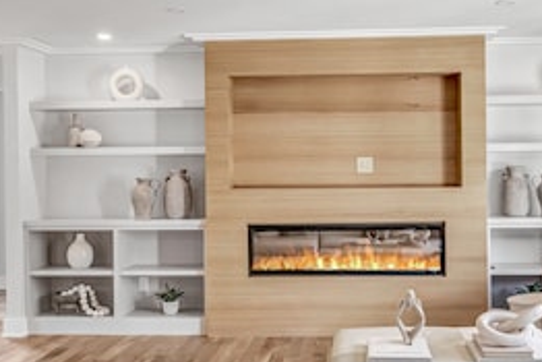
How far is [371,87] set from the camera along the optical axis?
5891 mm

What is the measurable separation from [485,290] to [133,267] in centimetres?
288

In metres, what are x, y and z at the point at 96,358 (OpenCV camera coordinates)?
(-1.21, 1.25, 5.13)

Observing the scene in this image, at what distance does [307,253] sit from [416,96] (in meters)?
1.54

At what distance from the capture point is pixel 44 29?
5.70 m

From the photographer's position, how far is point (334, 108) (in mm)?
5954

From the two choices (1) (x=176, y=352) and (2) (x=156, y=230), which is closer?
(1) (x=176, y=352)

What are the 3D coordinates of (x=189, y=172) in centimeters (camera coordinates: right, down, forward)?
(-68, -6, 634)

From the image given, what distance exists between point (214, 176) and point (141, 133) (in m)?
1.01

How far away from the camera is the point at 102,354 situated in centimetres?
525

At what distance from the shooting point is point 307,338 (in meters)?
5.52

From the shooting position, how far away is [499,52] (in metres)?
5.96

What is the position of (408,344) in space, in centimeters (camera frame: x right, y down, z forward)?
(63, 74, 319)

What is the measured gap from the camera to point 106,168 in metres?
6.51

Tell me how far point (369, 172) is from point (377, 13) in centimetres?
138

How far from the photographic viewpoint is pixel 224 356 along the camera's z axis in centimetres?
502

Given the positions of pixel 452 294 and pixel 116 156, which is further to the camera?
pixel 116 156

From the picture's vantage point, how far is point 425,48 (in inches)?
219

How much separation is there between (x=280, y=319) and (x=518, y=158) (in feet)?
7.89

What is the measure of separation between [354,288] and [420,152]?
48.6 inches

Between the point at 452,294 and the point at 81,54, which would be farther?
the point at 81,54
